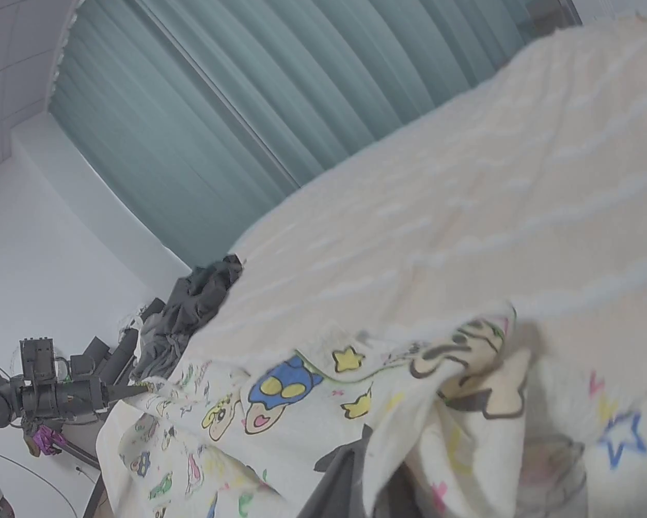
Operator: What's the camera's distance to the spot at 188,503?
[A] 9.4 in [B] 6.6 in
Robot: B
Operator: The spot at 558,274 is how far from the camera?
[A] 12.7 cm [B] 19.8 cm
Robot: A
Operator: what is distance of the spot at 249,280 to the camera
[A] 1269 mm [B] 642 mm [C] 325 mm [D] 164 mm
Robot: B
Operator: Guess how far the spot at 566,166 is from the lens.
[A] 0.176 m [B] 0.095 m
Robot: A
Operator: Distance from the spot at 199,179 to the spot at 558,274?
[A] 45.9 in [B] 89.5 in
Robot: B
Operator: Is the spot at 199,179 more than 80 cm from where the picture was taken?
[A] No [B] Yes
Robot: B
